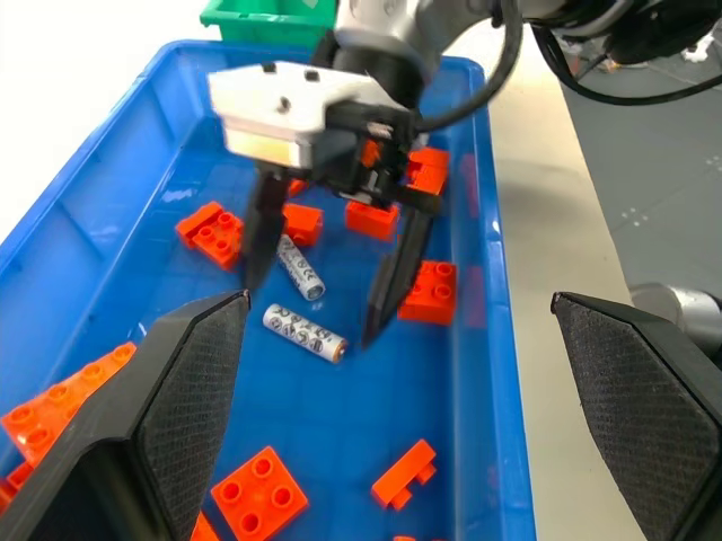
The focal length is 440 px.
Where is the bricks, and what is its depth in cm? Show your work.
Location: (429, 291)
Opposite edges: (425, 323), (434, 260)
Apparent size = √((434 − 425)² + (323 − 260)²) = 64 px
Actual size ≈ 3.5 cm
Depth = focal length × actual size ÷ apparent size = 440 × 3.5 ÷ 64 = 24.1 cm
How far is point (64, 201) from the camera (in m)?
0.224
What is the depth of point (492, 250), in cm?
20.5
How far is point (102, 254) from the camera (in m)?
0.253
